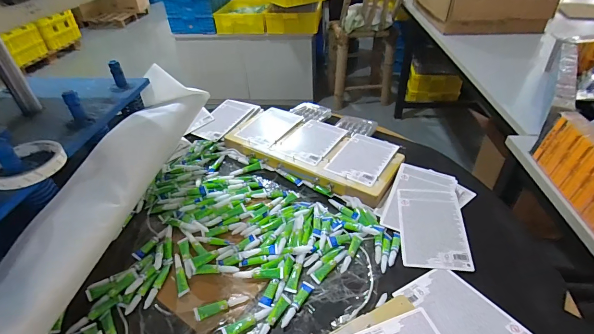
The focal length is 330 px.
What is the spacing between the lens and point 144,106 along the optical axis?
0.68 meters

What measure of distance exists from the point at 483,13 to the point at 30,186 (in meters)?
1.73

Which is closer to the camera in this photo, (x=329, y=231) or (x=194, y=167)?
(x=329, y=231)

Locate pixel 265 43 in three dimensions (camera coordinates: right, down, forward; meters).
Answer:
(-0.236, -0.911, 2.409)

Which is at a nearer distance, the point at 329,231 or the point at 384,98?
the point at 329,231

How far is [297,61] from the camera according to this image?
2449mm

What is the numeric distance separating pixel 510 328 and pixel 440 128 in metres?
2.21

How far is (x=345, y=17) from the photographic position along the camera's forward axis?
223.7 centimetres

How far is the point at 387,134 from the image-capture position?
89.7 cm

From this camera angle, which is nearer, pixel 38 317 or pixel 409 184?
pixel 38 317

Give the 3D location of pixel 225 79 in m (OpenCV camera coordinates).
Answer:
(-0.570, -0.701, 2.605)

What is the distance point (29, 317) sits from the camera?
1.183 feet

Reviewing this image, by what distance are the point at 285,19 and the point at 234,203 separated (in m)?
1.95

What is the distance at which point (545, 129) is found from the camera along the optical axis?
2.523ft

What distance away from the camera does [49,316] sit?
1.253 ft

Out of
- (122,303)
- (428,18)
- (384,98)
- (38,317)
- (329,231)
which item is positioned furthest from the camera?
(384,98)

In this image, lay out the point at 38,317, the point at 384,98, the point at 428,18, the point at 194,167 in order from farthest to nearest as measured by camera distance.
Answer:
the point at 384,98 → the point at 428,18 → the point at 194,167 → the point at 38,317

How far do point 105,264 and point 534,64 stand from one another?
1565mm

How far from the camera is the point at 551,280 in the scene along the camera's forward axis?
54.2 centimetres

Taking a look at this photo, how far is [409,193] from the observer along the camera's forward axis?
66.6 centimetres

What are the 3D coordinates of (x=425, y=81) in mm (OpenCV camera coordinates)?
(977, -655, 2488)

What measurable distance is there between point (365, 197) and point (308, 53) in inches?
77.31

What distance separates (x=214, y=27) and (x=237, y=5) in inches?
13.39
